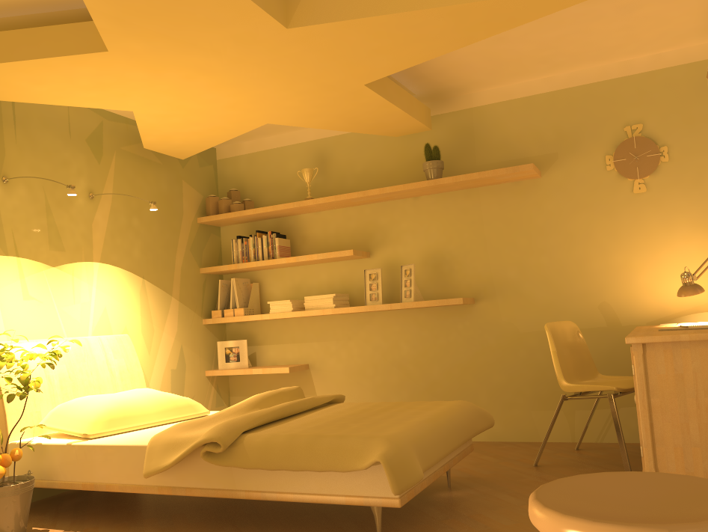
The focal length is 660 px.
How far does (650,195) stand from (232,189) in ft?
10.0

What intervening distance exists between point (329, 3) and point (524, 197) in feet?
6.99

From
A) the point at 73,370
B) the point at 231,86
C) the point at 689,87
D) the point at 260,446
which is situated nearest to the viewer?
the point at 260,446

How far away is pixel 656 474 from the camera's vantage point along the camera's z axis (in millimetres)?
1183

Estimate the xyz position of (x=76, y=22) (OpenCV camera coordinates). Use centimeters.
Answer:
(-126, -110, 302)

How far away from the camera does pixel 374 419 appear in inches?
116

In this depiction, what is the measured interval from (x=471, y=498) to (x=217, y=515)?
1197 millimetres

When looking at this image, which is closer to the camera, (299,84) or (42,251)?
(299,84)

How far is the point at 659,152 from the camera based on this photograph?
411cm

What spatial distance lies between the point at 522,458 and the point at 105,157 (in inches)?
129

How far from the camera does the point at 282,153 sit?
17.3 ft

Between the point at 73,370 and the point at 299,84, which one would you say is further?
the point at 73,370

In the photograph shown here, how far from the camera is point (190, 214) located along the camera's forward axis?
203 inches

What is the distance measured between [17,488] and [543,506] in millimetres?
2670

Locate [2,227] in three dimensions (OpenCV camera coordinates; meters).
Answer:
(-1.94, -0.21, 3.66)

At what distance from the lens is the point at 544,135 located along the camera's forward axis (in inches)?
174

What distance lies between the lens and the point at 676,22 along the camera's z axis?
3727mm

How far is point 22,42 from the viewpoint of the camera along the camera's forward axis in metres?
3.03

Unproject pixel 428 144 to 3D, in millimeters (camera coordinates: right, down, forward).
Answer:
(509, -837, 4568)

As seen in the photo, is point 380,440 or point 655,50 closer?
point 380,440

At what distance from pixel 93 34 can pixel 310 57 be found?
3.26 feet

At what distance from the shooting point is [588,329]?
4.25 metres

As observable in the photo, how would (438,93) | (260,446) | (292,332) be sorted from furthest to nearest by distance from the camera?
(292,332), (438,93), (260,446)
